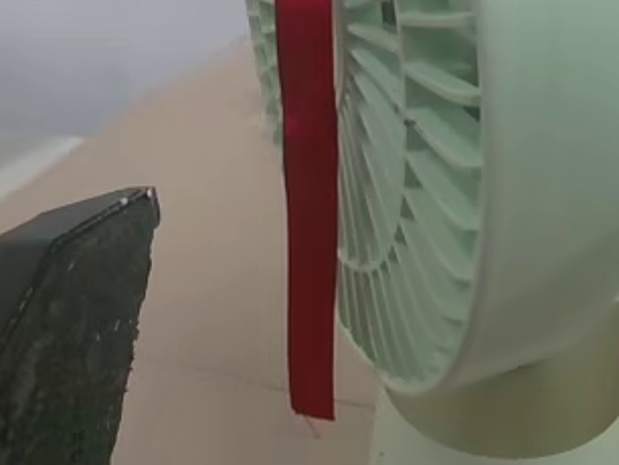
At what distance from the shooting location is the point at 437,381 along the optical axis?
11.6 cm

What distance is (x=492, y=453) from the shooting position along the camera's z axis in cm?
18.3

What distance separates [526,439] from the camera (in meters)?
0.18

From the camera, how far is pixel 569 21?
0.257 feet

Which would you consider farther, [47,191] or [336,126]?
[47,191]

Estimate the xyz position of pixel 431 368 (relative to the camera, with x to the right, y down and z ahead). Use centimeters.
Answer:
(1.8, 2.0, 11.6)

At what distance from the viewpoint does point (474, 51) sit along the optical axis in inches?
3.26

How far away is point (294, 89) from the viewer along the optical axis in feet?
0.43

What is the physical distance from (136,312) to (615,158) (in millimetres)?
60

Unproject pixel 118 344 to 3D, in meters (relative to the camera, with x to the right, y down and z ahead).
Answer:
(-0.021, 0.012, 0.092)

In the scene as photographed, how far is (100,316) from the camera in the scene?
0.09 meters

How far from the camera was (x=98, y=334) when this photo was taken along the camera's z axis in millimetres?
85

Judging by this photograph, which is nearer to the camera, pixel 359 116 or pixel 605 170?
pixel 605 170

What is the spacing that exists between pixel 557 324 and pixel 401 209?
0.091 feet

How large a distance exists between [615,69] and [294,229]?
7.4 centimetres

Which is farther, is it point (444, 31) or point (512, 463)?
point (512, 463)

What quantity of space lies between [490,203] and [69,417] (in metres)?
0.05

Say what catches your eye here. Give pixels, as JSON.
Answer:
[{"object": "limp ribbon", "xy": [310, 180]}]
